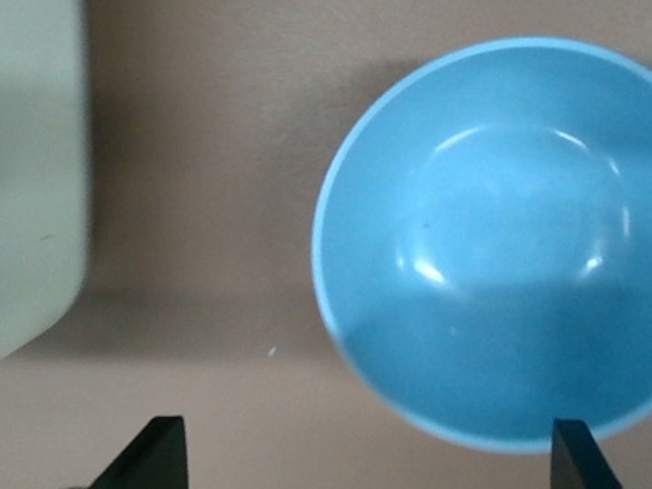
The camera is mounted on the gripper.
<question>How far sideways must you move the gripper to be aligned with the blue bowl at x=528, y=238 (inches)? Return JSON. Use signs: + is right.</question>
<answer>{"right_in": 2.2}</answer>
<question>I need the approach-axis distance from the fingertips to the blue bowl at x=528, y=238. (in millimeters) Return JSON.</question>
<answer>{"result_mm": 76}</answer>
